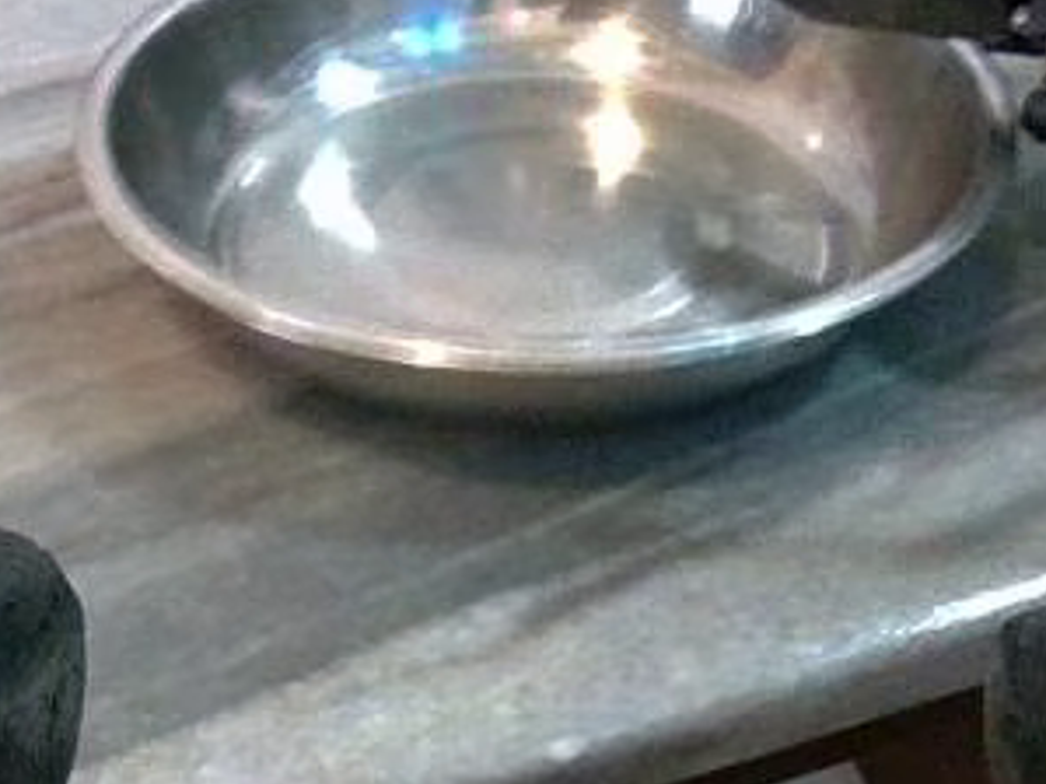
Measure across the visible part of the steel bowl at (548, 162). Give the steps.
Actual span: about 15.2 cm
Edges: (82, 162), (1009, 162)
Apparent span = 1009 - 82 = 927 px
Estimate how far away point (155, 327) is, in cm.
24.2
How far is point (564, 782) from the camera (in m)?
0.181
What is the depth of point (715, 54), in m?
0.291
